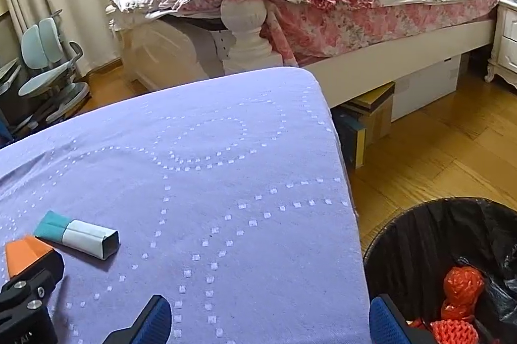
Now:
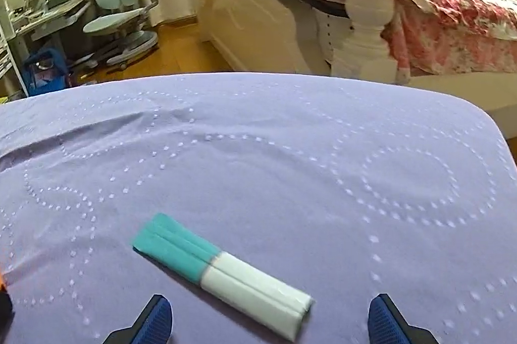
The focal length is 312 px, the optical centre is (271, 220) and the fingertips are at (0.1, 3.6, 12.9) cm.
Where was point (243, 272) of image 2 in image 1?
[80, 226]
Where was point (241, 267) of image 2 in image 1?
[80, 224]
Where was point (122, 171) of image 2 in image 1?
[32, 195]
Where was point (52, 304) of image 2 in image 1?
out of view
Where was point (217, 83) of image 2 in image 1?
[96, 116]
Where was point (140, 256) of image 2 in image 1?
[38, 240]
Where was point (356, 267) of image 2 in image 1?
[153, 208]
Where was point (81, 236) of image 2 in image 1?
[8, 241]
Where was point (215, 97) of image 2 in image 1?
[92, 127]
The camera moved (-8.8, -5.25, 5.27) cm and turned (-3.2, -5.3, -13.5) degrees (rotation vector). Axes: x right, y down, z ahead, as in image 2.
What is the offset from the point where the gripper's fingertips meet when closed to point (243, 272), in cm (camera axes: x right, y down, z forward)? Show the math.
In image 1: (80, 226)
Lens distortion: too large to triangulate
Estimated depth ~ 12.4 cm
Right of the camera = (x - centre x) * depth / focal length = (243 - 271) * 12.4 / 312 = -1.1 cm
Down from the camera = (y - centre y) * depth / focal length = (272 - 220) * 12.4 / 312 = 2.1 cm
From the fingertips = (right, down, depth) - fingertips = (-1.1, 2.1, 12.4) - (0.1, 3.6, 12.9) = (-1.2, -1.5, -0.5) cm
Would the fingertips close on that exact spot? maybe
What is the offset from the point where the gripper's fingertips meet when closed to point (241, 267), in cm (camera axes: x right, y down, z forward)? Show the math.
In image 1: (80, 224)
Lens distortion: too large to triangulate
Estimated depth ~ 12.6 cm
Right of the camera = (x - centre x) * depth / focal length = (241 - 271) * 12.6 / 312 = -1.2 cm
Down from the camera = (y - centre y) * depth / focal length = (267 - 220) * 12.6 / 312 = 1.9 cm
From the fingertips = (right, down, depth) - fingertips = (-1.2, 1.9, 12.6) - (0.1, 3.6, 12.9) = (-1.3, -1.7, -0.3) cm
Would the fingertips close on that exact spot? maybe
